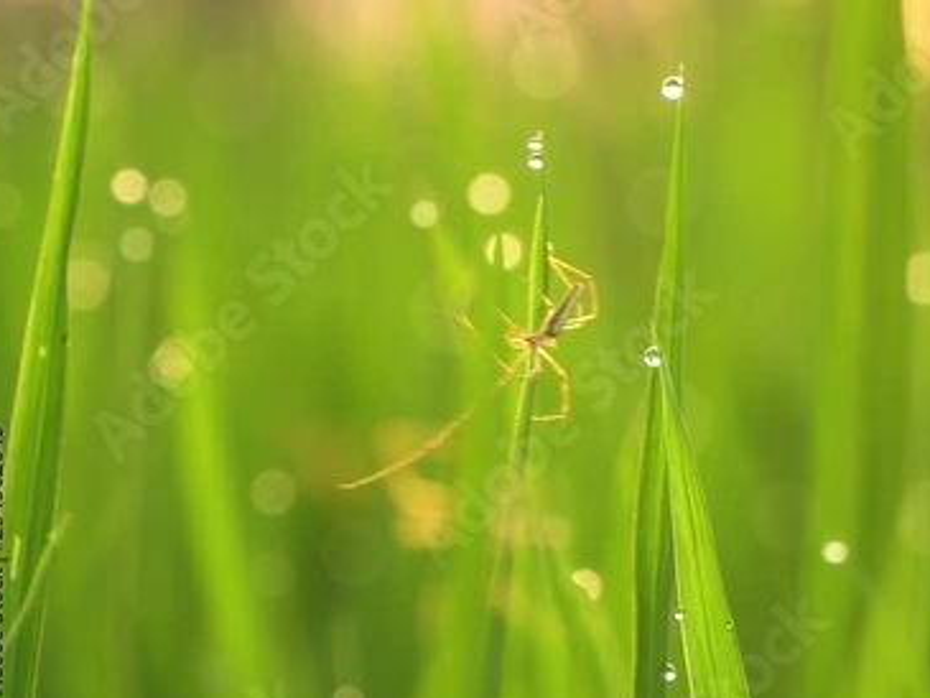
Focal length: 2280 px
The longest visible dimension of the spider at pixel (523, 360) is 3.6 cm.
